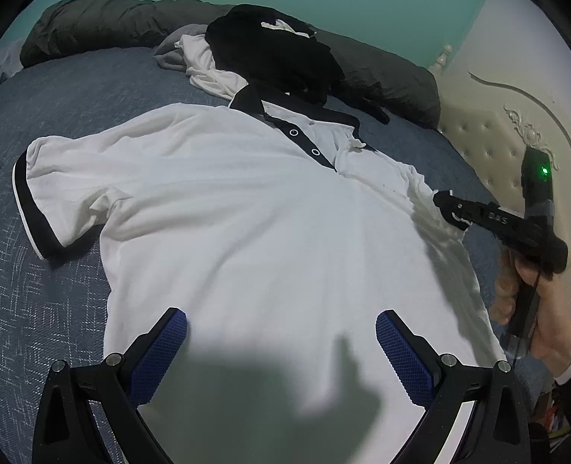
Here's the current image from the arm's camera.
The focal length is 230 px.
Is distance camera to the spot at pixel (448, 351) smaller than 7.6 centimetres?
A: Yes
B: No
B: No
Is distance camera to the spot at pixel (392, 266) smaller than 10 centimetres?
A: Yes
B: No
B: No
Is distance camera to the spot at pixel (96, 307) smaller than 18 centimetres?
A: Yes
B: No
A: Yes
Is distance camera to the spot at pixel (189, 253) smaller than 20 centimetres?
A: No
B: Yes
B: Yes
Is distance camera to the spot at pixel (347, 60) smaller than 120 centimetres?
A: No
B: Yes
B: Yes
